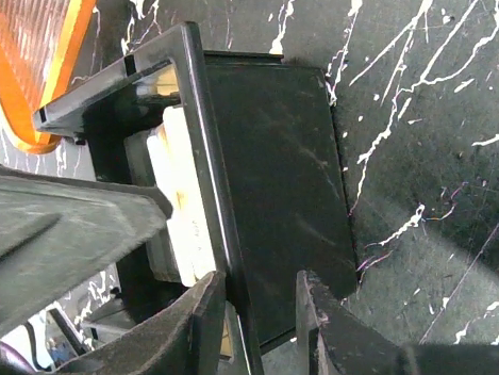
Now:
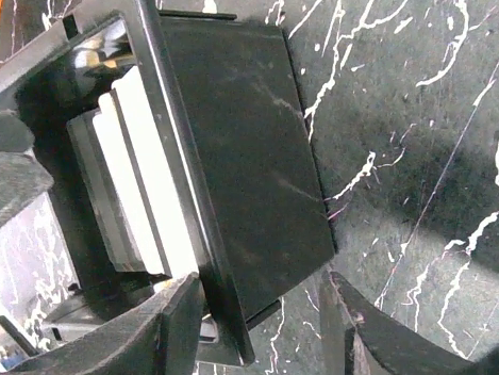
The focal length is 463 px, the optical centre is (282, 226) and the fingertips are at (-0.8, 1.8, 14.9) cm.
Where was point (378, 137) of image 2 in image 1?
[428, 191]
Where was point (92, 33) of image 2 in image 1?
[147, 73]
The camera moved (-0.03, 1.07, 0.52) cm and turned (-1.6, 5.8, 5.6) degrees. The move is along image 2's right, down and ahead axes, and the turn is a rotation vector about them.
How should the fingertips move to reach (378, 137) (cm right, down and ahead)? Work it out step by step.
In image 1: (428, 191)
Lens distortion: small
Without the rotation = (428, 191) rotated by (1.6, -5.8, -5.6) degrees = (374, 168)
Shift in y = 168 − 137 = 31 px
Pixels from centre = 168 − 226 = -58 px
Depth = (focal length × move down − pixels from centre × move ahead) ÷ shift = (463 × 1.07 − (-58) × 0.52) ÷ 31 = (495.41 − (-30.16)) ÷ 31 = 525.57 ÷ 31 = 17.0 cm
Right of the camera = (x − centre x) × depth ÷ focal length = (378 − 282) × 17.0 ÷ 463 = 3.5 cm
Down from the camera = (y − centre y) × depth ÷ focal length = (137 − 226) × 17.0 ÷ 463 = -3.3 cm
From the fingertips = (right, down, depth) − fingertips = (3.5, -3.3, 17.0) − (-0.8, 1.8, 14.9) = (4.3, -5.1, 2.1) cm
If I closed now, would that point be between the fingertips? no
